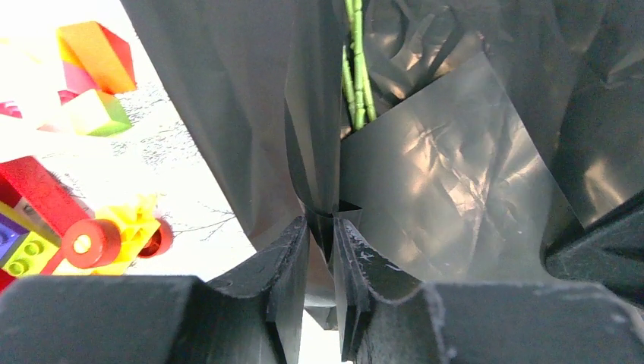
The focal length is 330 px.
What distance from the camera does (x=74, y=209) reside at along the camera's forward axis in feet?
0.74

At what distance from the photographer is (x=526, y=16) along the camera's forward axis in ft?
0.73

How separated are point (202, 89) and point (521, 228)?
238mm

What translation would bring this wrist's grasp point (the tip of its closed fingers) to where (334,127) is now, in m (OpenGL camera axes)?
(0.008, 0.049, -0.021)

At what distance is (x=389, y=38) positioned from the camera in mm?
226

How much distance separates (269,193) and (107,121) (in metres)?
0.12

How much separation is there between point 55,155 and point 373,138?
232 mm

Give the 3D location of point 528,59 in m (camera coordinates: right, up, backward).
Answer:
(0.141, 0.087, -0.223)

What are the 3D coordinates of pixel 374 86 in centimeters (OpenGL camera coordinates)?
(3.5, 6.9, -22.6)

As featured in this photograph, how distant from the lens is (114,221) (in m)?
0.19

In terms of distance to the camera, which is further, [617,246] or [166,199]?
[166,199]

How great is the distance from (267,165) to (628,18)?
0.870ft

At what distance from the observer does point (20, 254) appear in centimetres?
21.0

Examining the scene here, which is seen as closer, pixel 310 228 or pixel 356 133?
pixel 310 228

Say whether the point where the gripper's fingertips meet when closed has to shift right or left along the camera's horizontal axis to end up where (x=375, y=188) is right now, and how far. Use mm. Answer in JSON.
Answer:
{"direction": "right", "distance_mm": 38}

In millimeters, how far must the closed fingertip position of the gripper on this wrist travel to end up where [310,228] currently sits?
4

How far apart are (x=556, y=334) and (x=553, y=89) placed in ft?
0.81

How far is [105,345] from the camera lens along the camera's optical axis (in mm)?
29

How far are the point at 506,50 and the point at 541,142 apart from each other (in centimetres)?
6.8

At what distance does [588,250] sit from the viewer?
162 millimetres

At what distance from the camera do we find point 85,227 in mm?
173

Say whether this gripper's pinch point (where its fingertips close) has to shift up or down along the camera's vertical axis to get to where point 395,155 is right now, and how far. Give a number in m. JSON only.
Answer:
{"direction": "up", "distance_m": 0.040}

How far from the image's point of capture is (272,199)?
0.23 m

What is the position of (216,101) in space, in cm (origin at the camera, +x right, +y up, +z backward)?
(-7.7, 6.0, -23.2)
